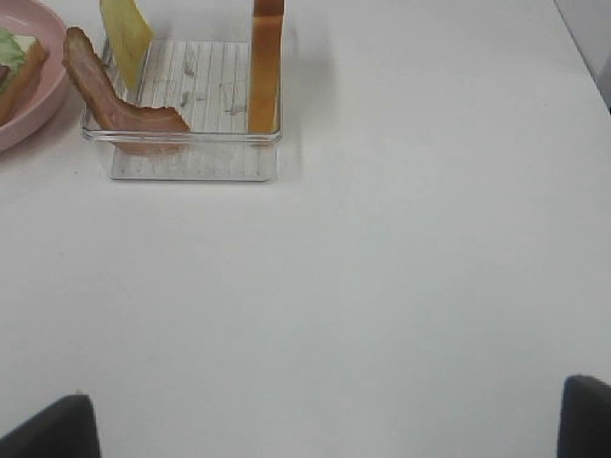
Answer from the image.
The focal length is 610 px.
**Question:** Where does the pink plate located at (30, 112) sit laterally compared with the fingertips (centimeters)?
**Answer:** left by 19.7

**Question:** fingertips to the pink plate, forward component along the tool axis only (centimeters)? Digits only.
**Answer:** 34.6

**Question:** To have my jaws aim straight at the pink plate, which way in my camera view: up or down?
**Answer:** up

